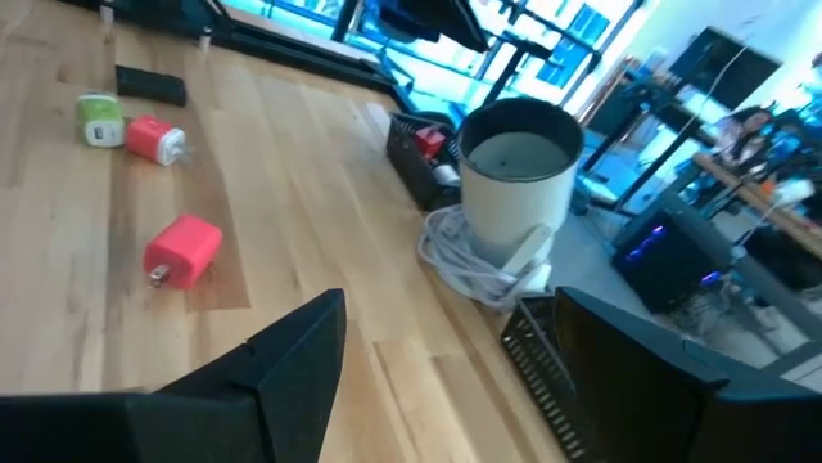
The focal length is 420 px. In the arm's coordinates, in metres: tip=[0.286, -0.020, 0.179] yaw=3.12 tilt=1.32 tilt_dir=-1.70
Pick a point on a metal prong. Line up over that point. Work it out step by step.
Metal prong: at (158, 275)
Going straight down, the gripper lands: below the image
Error right in the image: about -0.125 m
Error up in the image: about 0.124 m
Image right, in the arm's axes = (cos(yaw), sin(yaw)) = (cos(3.12), sin(3.12)) = (-1.000, 0.022)
Image up, in the arm's axes = (-sin(yaw), cos(yaw)) = (-0.022, -1.000)
Move = error right * image right + error up * image up = -0.125 * (-1.000, 0.022) + 0.124 * (-0.022, -1.000) = (0.122, -0.127) m
New position = tip + move = (0.286, -0.020) + (0.122, -0.127) = (0.408, -0.147) m
Distance to move = sqrt(0.122^2 + (-0.127)^2) = 0.176 m
Already lined up (within 0.02 m)? 0.176 >= 0.02, so no
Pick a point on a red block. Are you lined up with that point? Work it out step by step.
Red block: at (181, 251)
Going straight down, the gripper lands: below the image
Error right in the image: about -0.116 m
Error up in the image: about 0.134 m
Image right, in the arm's axes = (cos(yaw), sin(yaw)) = (cos(3.12), sin(3.12)) = (-1.000, 0.022)
Image up, in the arm's axes = (-sin(yaw), cos(yaw)) = (-0.022, -1.000)
Move = error right * image right + error up * image up = -0.116 * (-1.000, 0.022) + 0.134 * (-0.022, -1.000) = (0.113, -0.137) m
New position = tip + move = (0.286, -0.020) + (0.113, -0.137) = (0.399, -0.157) m
Distance to move = sqrt(0.113^2 + (-0.137)^2) = 0.178 m
Lined up (within 0.02 m)? 0.178 >= 0.02, so no
